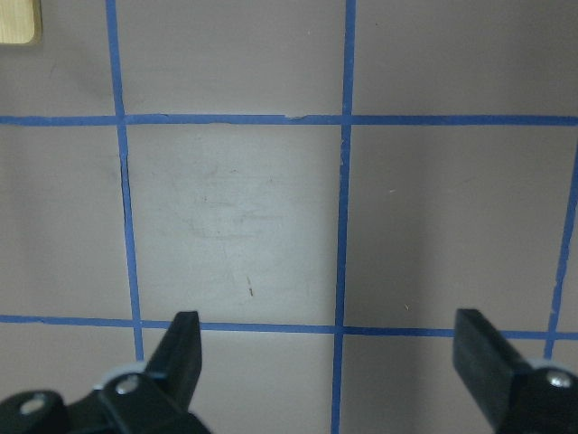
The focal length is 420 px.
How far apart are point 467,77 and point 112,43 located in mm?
360

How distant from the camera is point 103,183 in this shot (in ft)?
1.523

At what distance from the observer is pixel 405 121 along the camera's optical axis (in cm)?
43.2

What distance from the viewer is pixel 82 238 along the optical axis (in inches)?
18.88

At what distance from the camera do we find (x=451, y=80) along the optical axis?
42.1 cm

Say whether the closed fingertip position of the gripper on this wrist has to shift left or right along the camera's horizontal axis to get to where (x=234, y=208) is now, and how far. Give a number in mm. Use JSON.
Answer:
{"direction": "left", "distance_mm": 79}

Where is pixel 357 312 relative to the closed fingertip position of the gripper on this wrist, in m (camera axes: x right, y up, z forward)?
(0.058, -0.072, 0.323)

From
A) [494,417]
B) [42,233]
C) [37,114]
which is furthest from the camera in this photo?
[42,233]

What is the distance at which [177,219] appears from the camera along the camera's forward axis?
0.469 metres

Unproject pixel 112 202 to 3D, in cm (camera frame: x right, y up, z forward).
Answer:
(-20.4, 1.5, 46.8)

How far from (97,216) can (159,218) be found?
70mm

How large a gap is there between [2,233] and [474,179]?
0.529 m

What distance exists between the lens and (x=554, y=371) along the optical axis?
0.330ft

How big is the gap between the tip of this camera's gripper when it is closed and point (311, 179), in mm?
302

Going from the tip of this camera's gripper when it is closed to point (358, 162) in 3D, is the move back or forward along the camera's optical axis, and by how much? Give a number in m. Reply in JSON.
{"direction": "forward", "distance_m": 0.285}

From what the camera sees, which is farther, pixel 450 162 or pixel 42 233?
pixel 42 233

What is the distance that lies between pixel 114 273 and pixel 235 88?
252 millimetres

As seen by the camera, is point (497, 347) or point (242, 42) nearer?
point (497, 347)

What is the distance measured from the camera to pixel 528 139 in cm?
43.0

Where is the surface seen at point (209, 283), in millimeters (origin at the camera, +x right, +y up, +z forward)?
(-99, -78, 483)

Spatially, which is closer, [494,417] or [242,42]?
[494,417]

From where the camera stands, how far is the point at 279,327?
0.491 m

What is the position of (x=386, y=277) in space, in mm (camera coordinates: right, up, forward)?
(100, -68, 470)

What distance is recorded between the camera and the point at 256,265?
475 millimetres

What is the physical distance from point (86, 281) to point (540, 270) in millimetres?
512

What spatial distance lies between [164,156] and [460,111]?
0.311m

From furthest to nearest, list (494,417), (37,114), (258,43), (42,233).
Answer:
1. (42,233)
2. (37,114)
3. (258,43)
4. (494,417)
